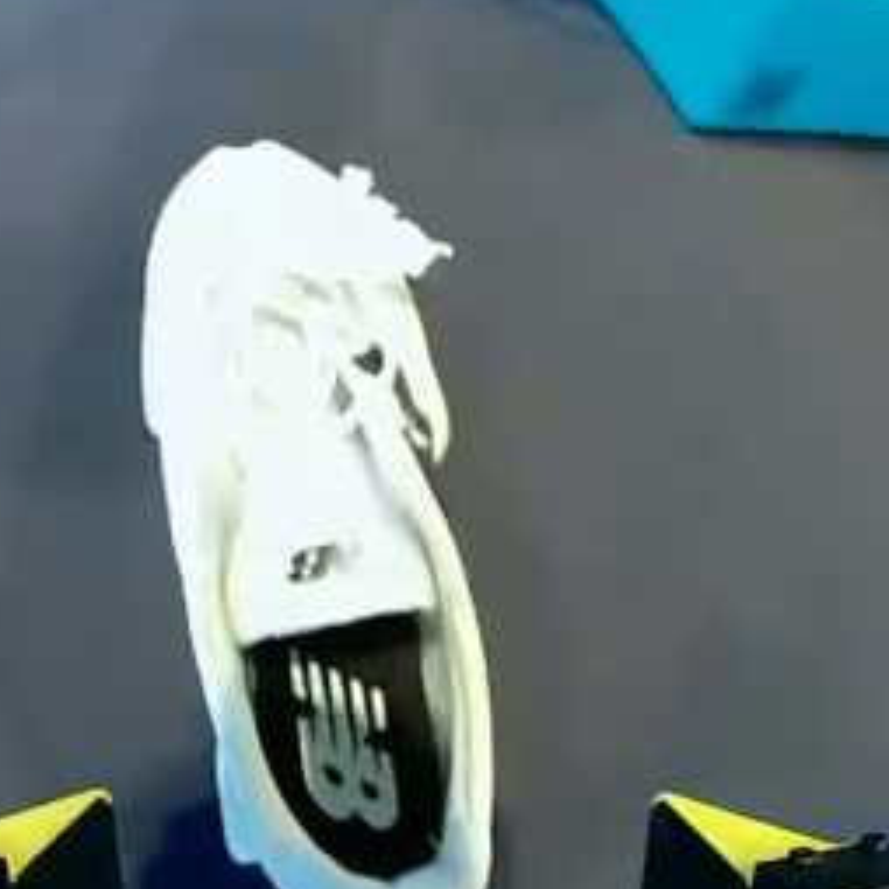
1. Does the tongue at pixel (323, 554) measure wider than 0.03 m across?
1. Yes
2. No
1
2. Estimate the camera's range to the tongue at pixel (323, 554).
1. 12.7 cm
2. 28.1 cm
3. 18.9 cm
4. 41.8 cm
3
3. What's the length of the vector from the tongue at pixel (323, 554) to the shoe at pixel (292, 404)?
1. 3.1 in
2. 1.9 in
2
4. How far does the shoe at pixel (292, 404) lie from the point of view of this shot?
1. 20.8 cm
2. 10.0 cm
1
